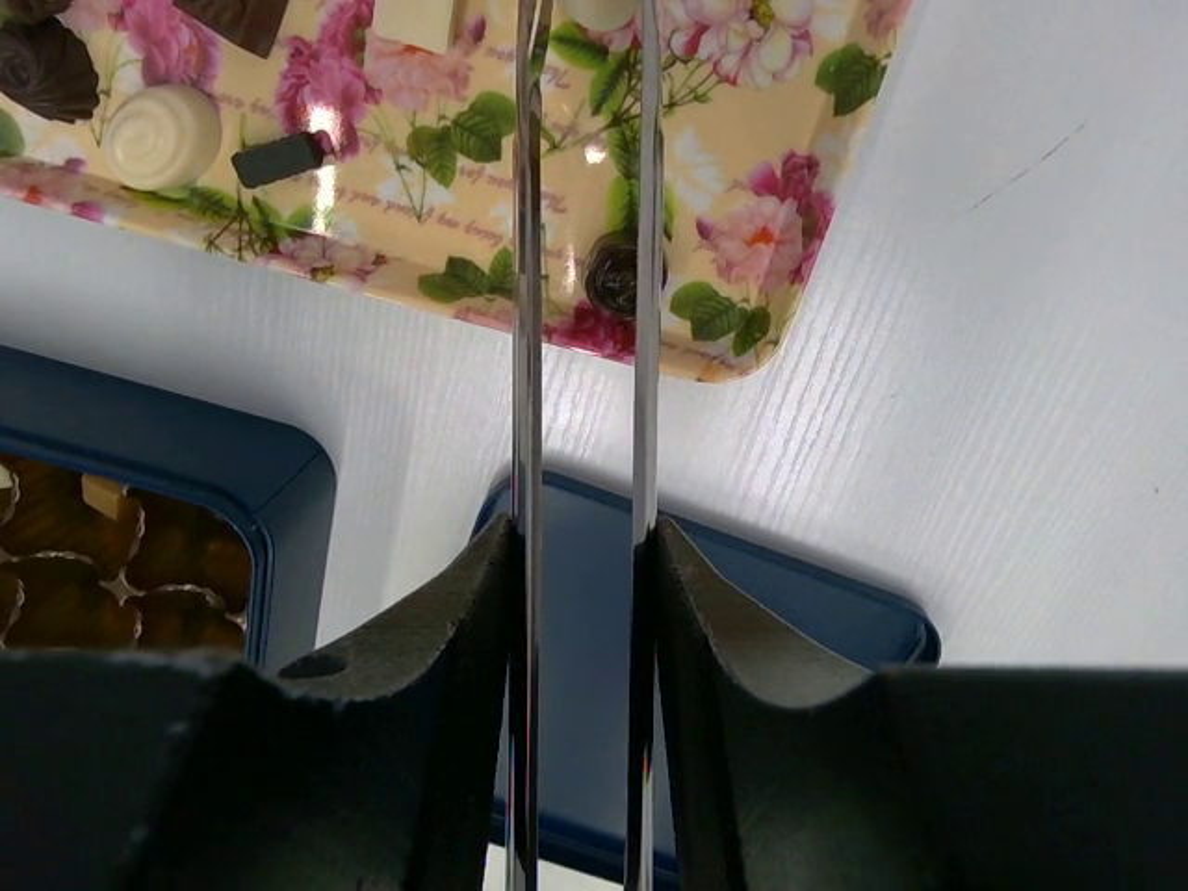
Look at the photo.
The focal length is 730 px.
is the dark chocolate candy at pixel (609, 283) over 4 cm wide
no
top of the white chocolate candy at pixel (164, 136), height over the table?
1.5 cm
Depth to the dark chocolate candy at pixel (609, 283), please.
23.0 cm
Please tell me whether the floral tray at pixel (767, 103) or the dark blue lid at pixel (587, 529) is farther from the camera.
the dark blue lid
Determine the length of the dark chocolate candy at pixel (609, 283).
2.5 cm
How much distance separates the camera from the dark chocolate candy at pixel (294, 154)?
22.0 cm
